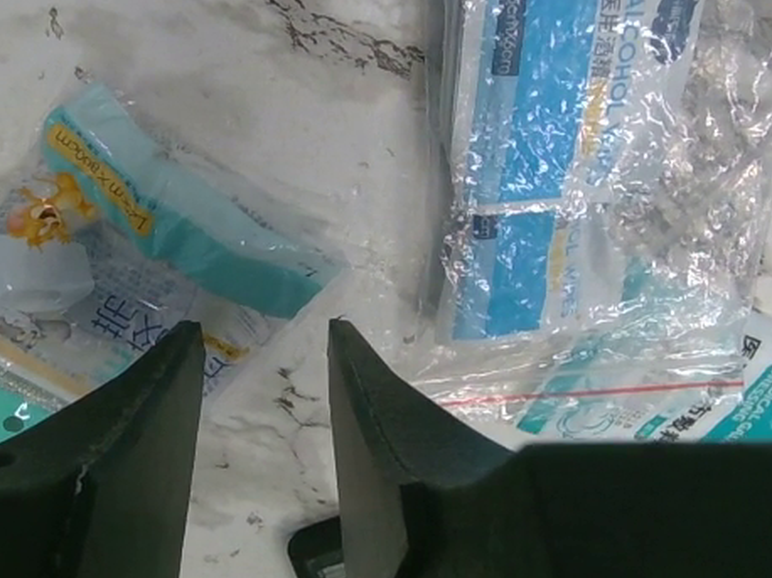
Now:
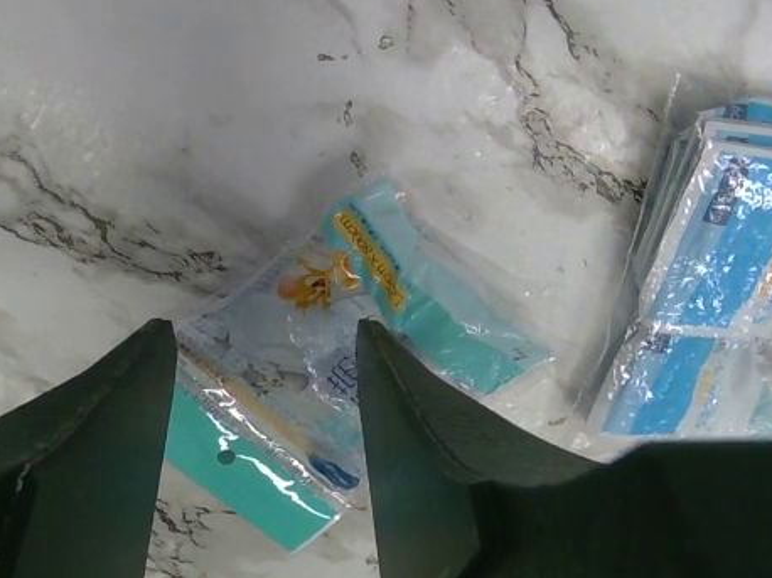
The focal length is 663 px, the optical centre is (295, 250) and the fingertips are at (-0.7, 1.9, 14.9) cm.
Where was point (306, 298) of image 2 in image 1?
[38, 233]
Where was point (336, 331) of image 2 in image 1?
[85, 266]
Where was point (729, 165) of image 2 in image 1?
[501, 2]
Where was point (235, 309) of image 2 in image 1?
out of view
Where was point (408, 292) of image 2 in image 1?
[150, 210]
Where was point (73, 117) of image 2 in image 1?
out of view
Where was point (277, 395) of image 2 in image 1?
[42, 348]
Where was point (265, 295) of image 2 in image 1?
out of view
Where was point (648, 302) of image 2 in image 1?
[458, 182]
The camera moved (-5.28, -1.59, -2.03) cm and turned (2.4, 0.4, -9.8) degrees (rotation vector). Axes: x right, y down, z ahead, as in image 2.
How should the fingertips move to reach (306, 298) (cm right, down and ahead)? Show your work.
Same point in image 1: (38, 233)
Lens distortion: small
With the camera's turn undone = (38, 233) rotated by (-2.4, -0.4, 9.8) degrees = (37, 217)
Parallax in x = 37 − 306 = -269 px
Pixels from centre = 37 − 295 = -258 px
Depth = (focal length × move right − pixels from centre × move ahead) / parallax = (663 × (-5.28) − (-258) × (-2.03)) / (-269) = (-3500.64 − 523.74) / (-269) = -4024.38 / (-269) = 15.0 cm
Right of the camera = (x − centre x) × depth / focal length = (306 − 295) × 15.0 / 663 = 0.2 cm
Down from the camera = (y − centre y) × depth / focal length = (298 − 250) × 15.0 / 663 = 1.1 cm
Offset = (right, down, depth) − fingertips = (0.2, 1.1, 15.0) − (-0.7, 1.9, 14.9) = (0.9, -0.8, 0.1) cm
Would the fingertips close on that exact spot? maybe
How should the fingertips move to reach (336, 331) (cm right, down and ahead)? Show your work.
Same point in image 1: (85, 266)
Lens distortion: small
With the camera's turn undone = (85, 266) rotated by (-2.4, -0.4, 9.8) degrees = (78, 257)
Parallax in x = 78 − 336 = -258 px
Pixels from centre = 78 − 295 = -217 px
Depth = (focal length × move right − pixels from centre × move ahead) / parallax = (663 × (-5.28) − (-217) × (-2.03)) / (-258) = (-3500.64 − 440.51) / (-258) = -3941.15 / (-258) = 15.3 cm
Right of the camera = (x − centre x) × depth / focal length = (336 − 295) × 15.3 / 663 = 0.9 cm
Down from the camera = (y − centre y) × depth / focal length = (331 − 250) × 15.3 / 663 = 1.9 cm
Offset = (right, down, depth) − fingertips = (0.9, 1.9, 15.3) − (-0.7, 1.9, 14.9) = (1.6, 0.0, 0.4) cm
Would the fingertips close on that exact spot? yes
